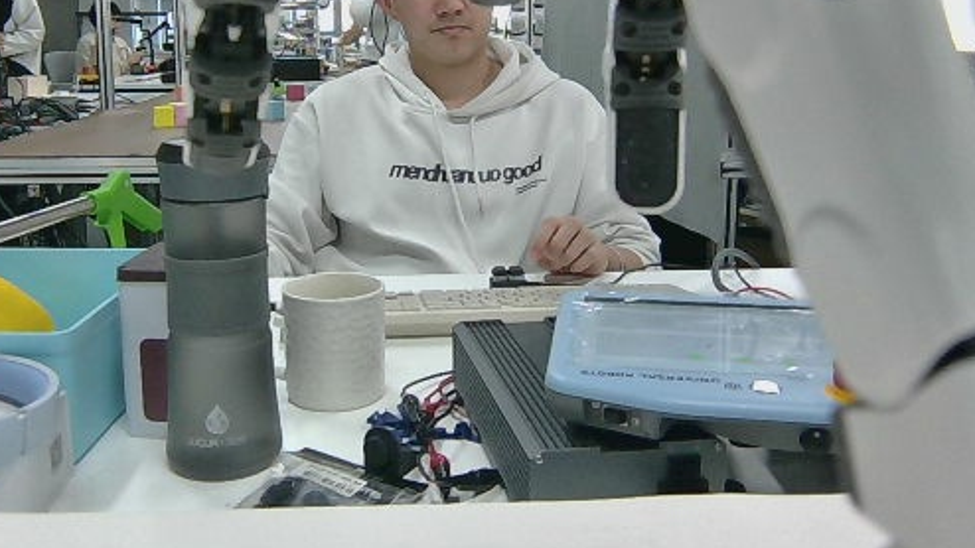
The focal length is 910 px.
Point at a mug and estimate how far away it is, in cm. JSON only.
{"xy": [332, 342], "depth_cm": 71.8}
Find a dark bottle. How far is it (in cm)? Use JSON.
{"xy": [218, 316], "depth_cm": 60.6}
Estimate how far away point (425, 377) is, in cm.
76.7
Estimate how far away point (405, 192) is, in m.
1.369
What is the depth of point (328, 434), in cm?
69.1
